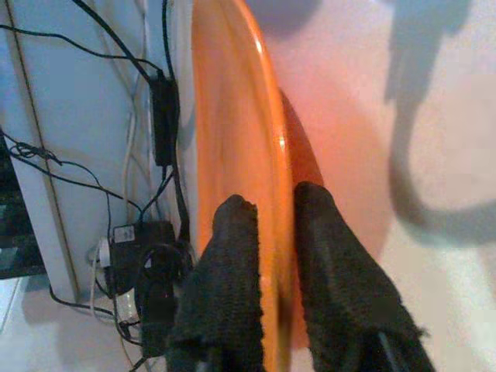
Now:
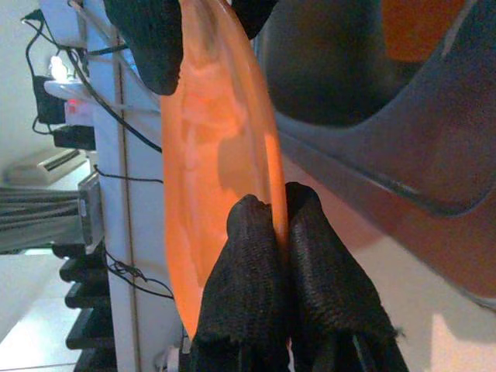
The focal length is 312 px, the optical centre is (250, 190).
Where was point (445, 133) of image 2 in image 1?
out of view
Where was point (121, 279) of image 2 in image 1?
[31, 167]
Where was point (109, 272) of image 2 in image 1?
[13, 158]
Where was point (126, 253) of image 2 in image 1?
[33, 136]
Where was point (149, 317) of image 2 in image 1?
[73, 210]
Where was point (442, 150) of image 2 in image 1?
out of view
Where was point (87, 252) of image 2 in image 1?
out of view
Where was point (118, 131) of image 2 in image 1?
out of view
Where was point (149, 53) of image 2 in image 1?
out of view
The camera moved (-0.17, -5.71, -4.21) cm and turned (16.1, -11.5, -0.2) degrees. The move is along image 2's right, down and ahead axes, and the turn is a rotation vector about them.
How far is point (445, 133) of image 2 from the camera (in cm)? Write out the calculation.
Match in image 1: out of view, so can't triangulate
Depth: about 10.4 cm
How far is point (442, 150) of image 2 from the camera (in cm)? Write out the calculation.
Match in image 1: out of view, so can't triangulate
Depth: about 10.5 cm
